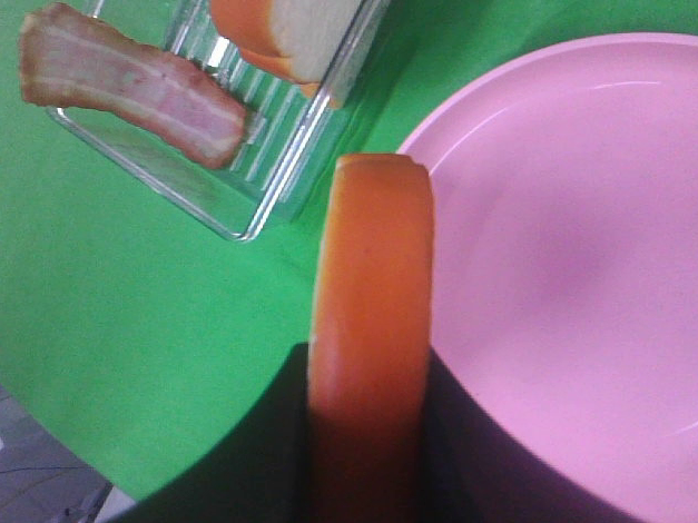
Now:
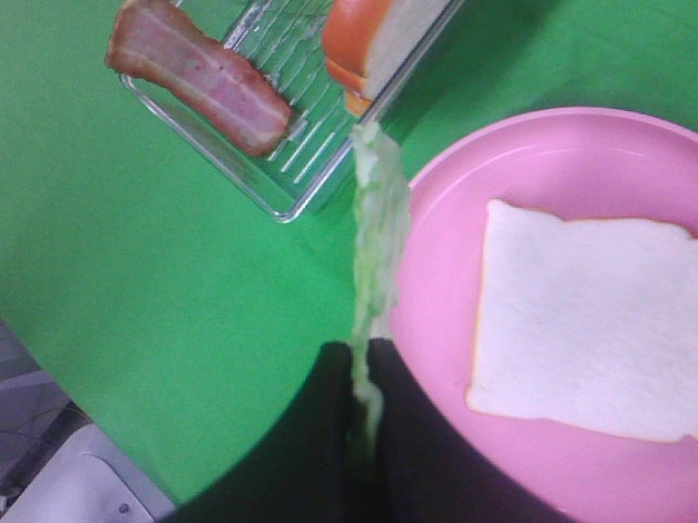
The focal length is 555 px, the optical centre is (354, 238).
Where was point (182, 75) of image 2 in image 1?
[121, 92]
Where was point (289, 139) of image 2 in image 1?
[250, 142]
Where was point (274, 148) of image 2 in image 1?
[235, 155]
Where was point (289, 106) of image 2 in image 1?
[244, 104]
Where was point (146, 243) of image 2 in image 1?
[123, 282]
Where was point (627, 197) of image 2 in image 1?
[659, 141]
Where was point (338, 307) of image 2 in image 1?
hidden
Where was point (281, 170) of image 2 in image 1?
[245, 179]
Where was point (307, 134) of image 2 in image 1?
[268, 132]
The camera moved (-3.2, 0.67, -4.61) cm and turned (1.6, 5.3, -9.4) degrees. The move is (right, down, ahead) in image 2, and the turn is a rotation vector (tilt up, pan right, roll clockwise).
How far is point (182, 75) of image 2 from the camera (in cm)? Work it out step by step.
Same point in image 1: (121, 92)
Lens distortion: small
With the camera's turn undone = (121, 92) rotated by (-1.6, -5.3, 9.4) degrees = (88, 61)
Disparity in x = 88 - 182 = -94 px
Pixels from centre = 88 - 354 = -266 px
Depth = (focal length * move right - pixels from centre * move ahead) / disparity = (555 * (-3.2) - (-266) * (-4.61)) / (-94) = (-1776 - 1226.26) / (-94) = -3002.26 / (-94) = 31.9 cm
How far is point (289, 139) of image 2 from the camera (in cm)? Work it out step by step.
Same point in image 1: (250, 142)
Lens distortion: small
With the camera's turn undone = (250, 142) rotated by (-1.6, -5.3, 9.4) degrees = (213, 136)
Disparity in x = 213 - 289 = -76 px
Pixels from centre = 213 - 354 = -141 px
Depth = (focal length * move right - pixels from centre * move ahead) / disparity = (555 * (-3.2) - (-141) * (-4.61)) / (-76) = (-1776 - 650.01) / (-76) = -2426.01 / (-76) = 31.9 cm
